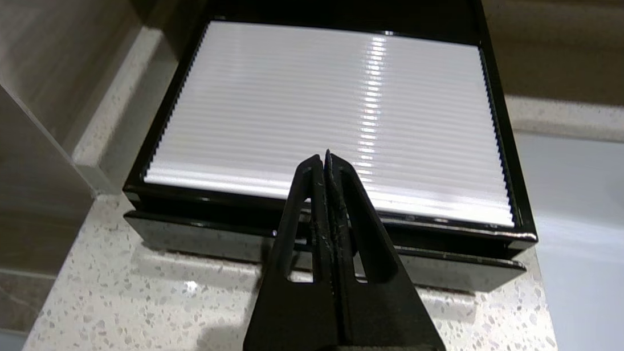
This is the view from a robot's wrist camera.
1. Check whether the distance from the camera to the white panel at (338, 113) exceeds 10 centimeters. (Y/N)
Y
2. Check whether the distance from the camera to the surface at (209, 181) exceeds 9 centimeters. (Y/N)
Y
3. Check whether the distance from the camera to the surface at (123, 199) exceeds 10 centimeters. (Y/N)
Y
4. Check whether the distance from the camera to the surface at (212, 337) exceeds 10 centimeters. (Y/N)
Y
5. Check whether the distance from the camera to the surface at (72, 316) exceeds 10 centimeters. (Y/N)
Y
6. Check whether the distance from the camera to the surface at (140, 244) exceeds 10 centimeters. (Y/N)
Y
